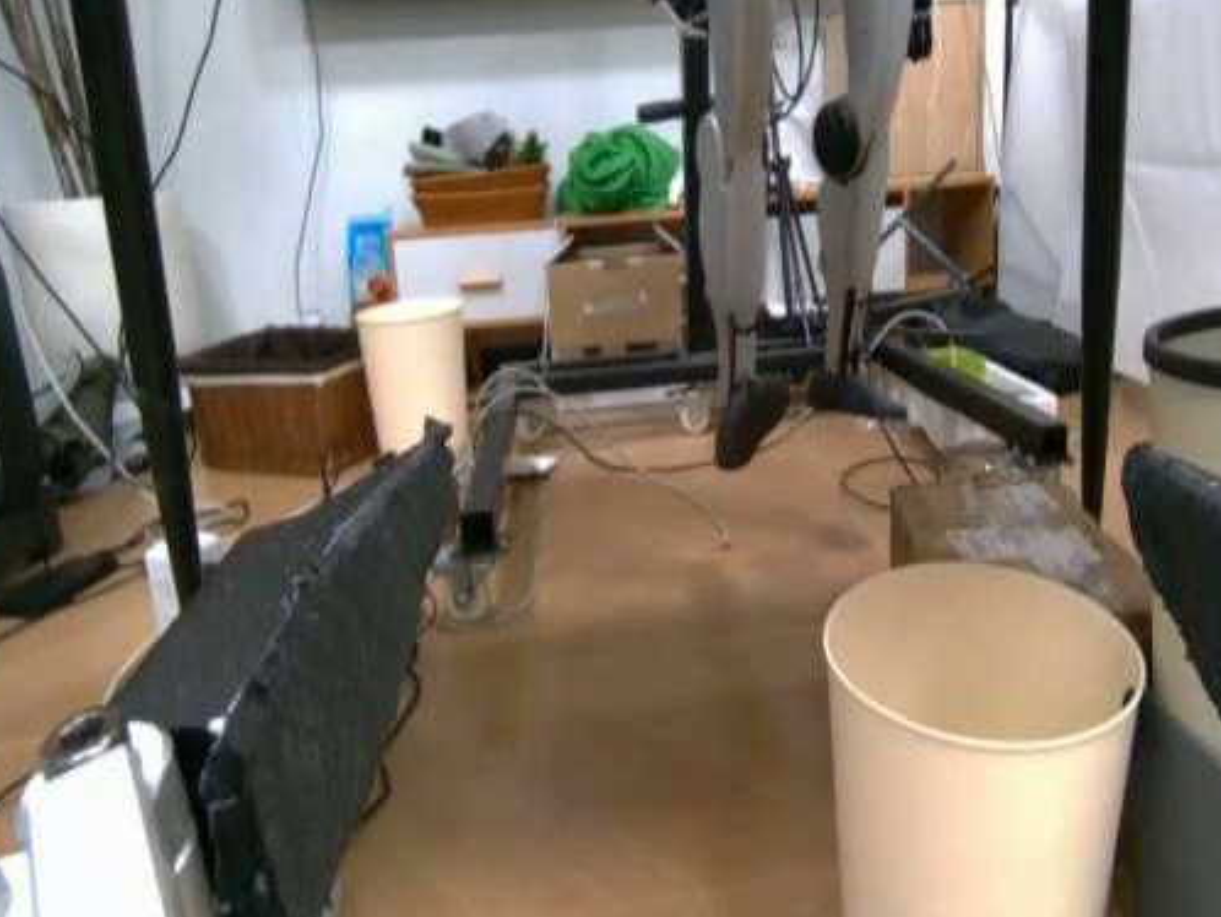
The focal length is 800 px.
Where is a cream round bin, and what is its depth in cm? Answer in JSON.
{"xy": [986, 690], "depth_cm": 67.8}
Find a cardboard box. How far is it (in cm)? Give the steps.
Pixel: (616, 280)
Endpoints: (547, 293), (682, 286)
Apparent span = sqrt((682 - 547)^2 + (293 - 286)^2) = 135 px
True span: about 35.3 cm
Depth = focal length * true span / apparent span = 800 * 35.3 / 135 = 209.2 cm
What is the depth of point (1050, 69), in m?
2.106
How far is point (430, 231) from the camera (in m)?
2.196
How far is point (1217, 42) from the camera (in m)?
1.567
